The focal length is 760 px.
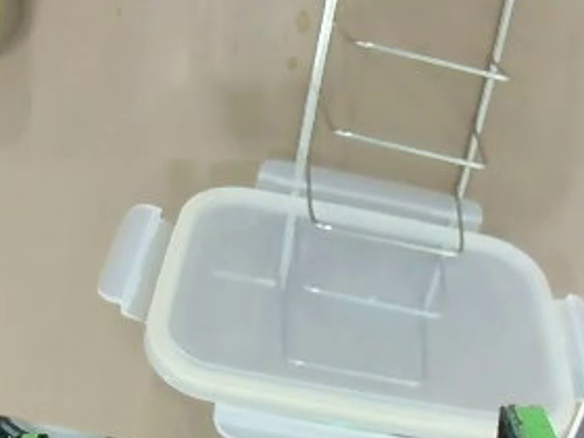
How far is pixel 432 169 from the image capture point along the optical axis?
0.413 m

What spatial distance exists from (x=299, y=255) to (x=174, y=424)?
0.157 m

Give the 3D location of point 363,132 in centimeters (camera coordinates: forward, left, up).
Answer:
(40.9, -3.9, 4.7)

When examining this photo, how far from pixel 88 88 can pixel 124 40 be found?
0.034 m

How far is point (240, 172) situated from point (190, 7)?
0.094 metres

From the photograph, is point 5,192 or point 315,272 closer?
point 315,272

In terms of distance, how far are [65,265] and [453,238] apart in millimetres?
227

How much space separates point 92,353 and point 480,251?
0.242m

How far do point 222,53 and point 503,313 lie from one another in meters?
0.201

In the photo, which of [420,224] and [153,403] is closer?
[420,224]

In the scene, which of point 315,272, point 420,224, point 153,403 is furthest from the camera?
point 153,403

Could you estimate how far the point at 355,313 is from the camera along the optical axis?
356 mm

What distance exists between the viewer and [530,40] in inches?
15.41

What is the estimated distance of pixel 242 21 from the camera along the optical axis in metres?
0.393

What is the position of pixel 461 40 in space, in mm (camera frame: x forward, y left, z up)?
(394, -91, 97)

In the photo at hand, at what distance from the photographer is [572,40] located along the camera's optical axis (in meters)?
0.390

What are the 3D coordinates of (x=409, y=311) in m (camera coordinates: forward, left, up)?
(0.366, -0.058, -0.045)

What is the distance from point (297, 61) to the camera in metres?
0.399

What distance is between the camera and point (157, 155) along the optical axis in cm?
41.6

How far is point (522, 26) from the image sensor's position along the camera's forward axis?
0.389 metres

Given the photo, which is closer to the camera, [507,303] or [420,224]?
[507,303]

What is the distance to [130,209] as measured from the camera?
41.1 cm

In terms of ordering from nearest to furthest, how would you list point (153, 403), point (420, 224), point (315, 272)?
point (315, 272)
point (420, 224)
point (153, 403)
